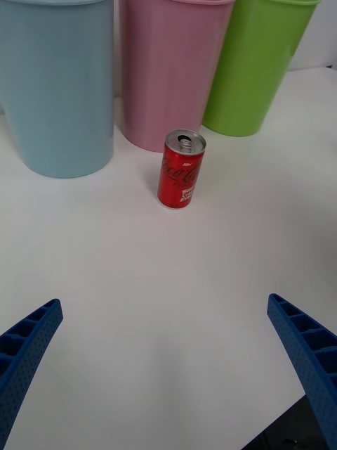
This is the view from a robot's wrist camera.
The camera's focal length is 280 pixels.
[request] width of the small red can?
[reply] Roughly 4.9 cm
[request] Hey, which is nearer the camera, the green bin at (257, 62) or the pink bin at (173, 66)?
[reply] The pink bin
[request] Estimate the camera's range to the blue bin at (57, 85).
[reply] Roughly 30.7 cm
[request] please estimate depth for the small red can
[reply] Roughly 34.8 cm
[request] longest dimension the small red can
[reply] Roughly 11.1 cm
